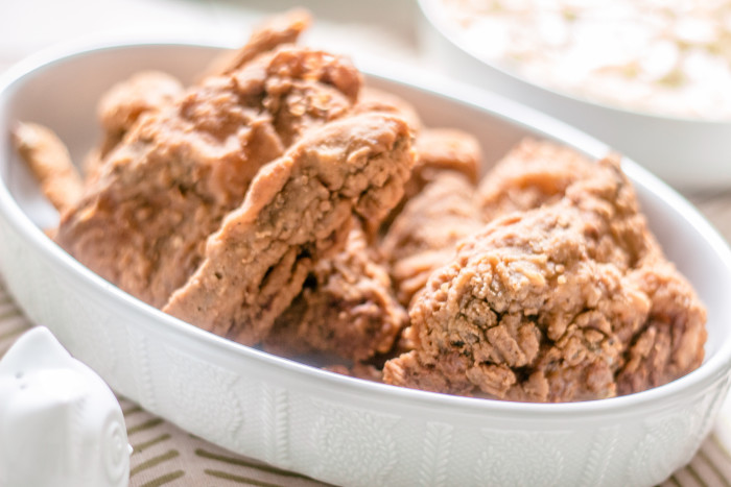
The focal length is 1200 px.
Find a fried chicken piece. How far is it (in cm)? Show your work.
Pixel: (557, 307)
Opposite edges: (387, 363), (679, 275)
Apparent size = √((679 - 387)² + (363 - 275)²) = 305 px
True size ≈ 10.0 cm
Distance = focal length × true size / apparent size = 1200 × 10.0 / 305 = 39.3 cm
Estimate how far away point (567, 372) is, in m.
0.394
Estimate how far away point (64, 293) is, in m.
0.414
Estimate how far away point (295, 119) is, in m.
0.434
